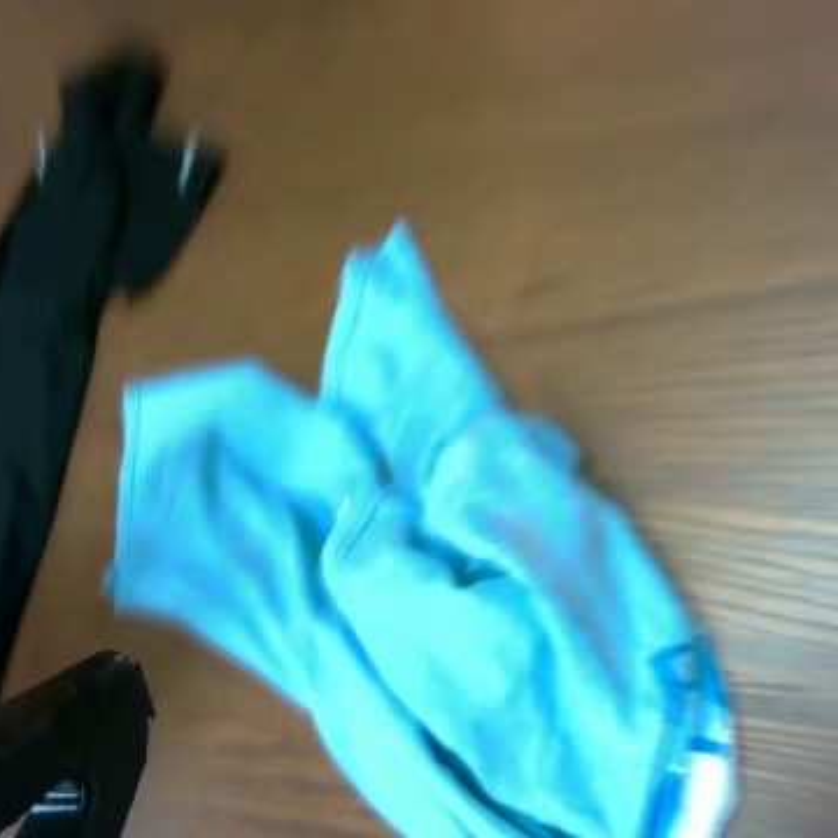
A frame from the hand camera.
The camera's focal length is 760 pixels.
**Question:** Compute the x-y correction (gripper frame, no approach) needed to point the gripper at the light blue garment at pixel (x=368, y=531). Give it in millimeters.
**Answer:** Go 67 millimetres to the left and 141 millimetres down.

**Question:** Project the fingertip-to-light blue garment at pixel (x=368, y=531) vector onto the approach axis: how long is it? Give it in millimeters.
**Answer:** Estimated 252 millimetres.

